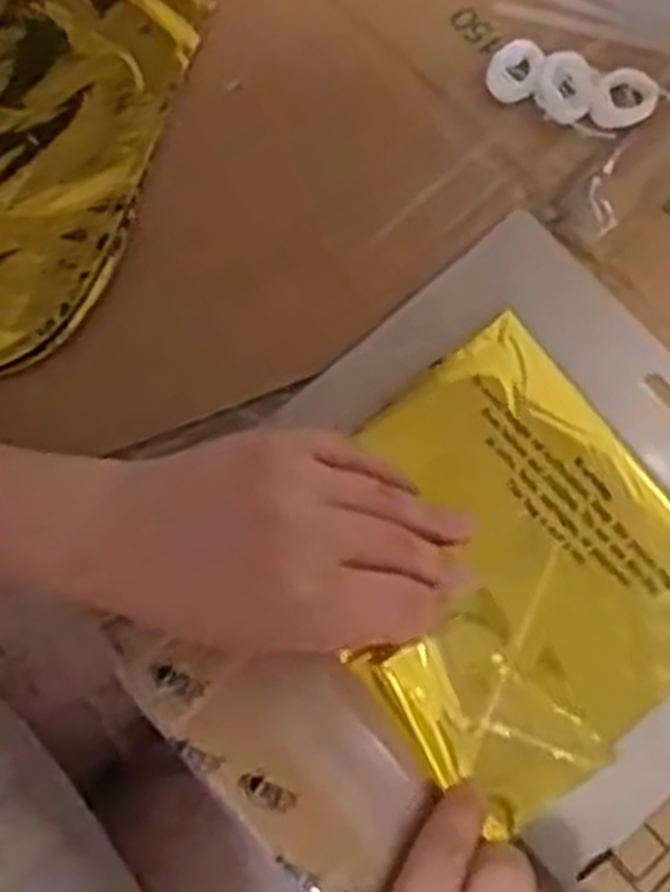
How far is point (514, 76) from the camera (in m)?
0.466
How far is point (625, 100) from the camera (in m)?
0.464
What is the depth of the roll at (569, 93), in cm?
46.8
